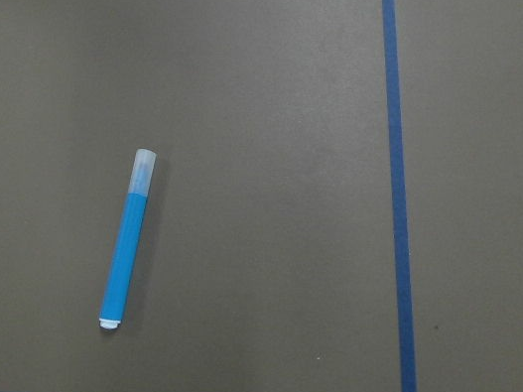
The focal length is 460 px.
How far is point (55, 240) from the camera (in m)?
0.350
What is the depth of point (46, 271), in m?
0.344
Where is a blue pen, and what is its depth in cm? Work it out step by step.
Pixel: (115, 298)
Edge pixels: (108, 329), (148, 150)
Size in pixels = √((148 - 108)² + (329 - 150)²) = 183 px
True size ≈ 13.4 cm
Depth = focal length · true size / size in pixels = 460 · 13.4 / 183 = 33.7 cm
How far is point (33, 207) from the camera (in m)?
0.358
